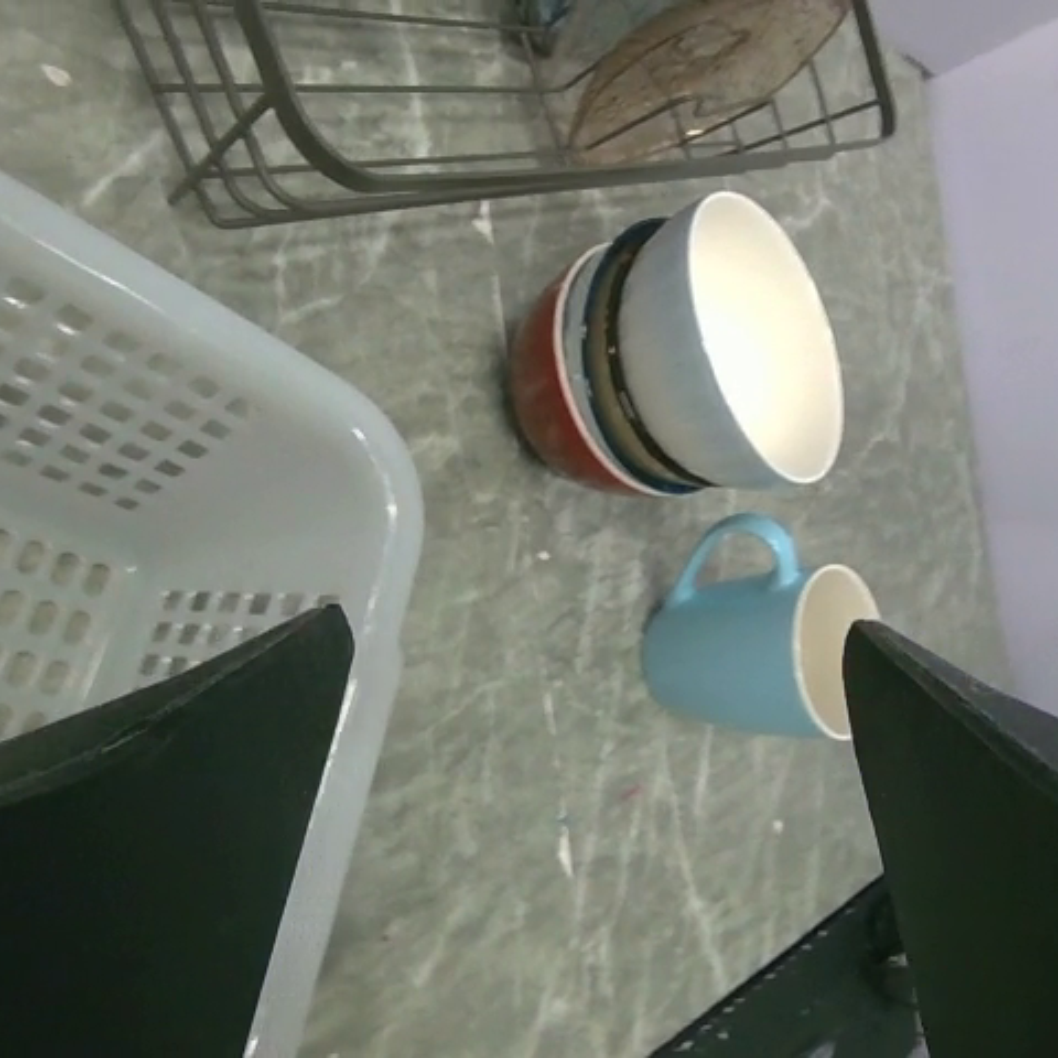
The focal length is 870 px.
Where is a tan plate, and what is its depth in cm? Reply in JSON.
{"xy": [706, 60], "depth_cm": 43.6}
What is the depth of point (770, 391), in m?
0.38
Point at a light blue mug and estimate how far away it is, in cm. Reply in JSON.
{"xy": [746, 651], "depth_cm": 40.1}
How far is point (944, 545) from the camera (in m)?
0.77
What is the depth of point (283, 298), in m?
0.33
